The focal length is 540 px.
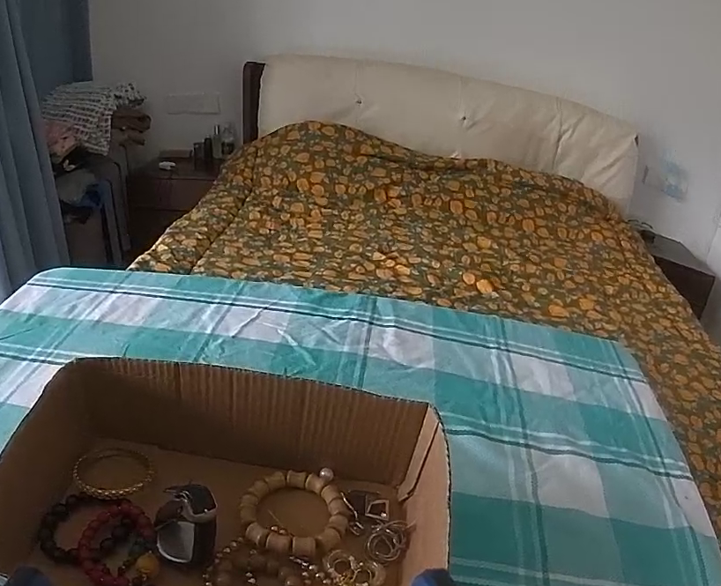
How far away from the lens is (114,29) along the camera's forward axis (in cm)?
220.9

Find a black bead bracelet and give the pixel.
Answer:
(60, 528)

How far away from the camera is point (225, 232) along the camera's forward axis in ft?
5.414

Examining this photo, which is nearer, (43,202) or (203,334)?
(203,334)

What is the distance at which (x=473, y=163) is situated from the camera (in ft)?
6.984

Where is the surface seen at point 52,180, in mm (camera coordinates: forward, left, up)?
(1769, 1101, 478)

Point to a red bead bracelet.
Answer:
(111, 541)

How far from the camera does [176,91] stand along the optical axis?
2.343m

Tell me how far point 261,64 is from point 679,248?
2100mm

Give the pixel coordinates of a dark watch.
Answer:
(186,528)

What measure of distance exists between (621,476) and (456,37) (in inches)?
83.79

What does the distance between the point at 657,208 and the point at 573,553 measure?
8.202 feet

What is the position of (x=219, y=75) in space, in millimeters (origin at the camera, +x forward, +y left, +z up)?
(2305, 579, 1027)

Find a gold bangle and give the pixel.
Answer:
[113, 471]

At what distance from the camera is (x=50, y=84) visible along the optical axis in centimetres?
207.6

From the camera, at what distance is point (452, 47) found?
2186 millimetres

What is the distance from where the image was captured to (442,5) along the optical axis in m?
2.108

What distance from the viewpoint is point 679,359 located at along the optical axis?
131.8 cm

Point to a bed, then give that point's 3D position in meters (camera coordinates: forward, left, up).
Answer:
[459,237], at (1.795, -0.334, 0.192)

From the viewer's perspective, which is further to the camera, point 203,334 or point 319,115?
point 319,115

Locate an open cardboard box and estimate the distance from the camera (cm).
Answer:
[239, 396], 39.6 cm

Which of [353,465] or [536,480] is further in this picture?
[536,480]

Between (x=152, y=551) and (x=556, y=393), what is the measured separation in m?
0.461
